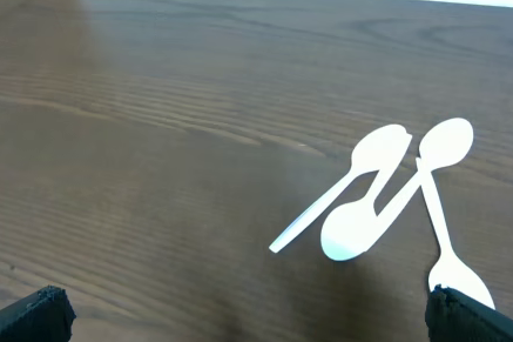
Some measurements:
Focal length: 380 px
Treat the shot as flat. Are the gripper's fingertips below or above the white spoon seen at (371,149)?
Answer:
In the shot, the gripper's fingertips are below the white spoon seen at (371,149).
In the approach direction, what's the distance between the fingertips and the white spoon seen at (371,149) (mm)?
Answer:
249mm.
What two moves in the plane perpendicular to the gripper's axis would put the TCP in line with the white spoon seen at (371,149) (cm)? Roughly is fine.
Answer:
You'd move 12cm to the right and 6cm down.
